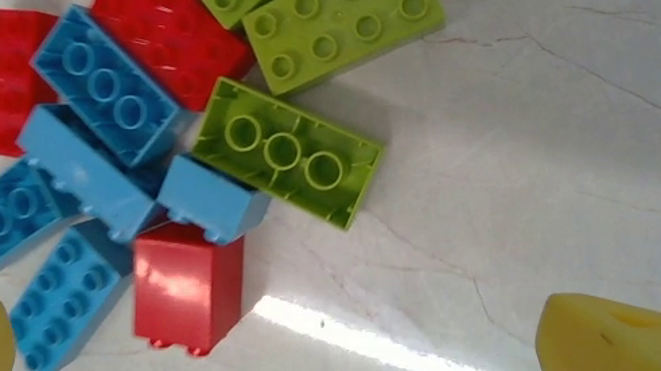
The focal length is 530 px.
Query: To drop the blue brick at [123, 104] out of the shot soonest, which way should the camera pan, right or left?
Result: right
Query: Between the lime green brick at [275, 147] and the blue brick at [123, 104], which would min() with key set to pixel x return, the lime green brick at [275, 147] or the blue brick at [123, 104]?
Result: the blue brick
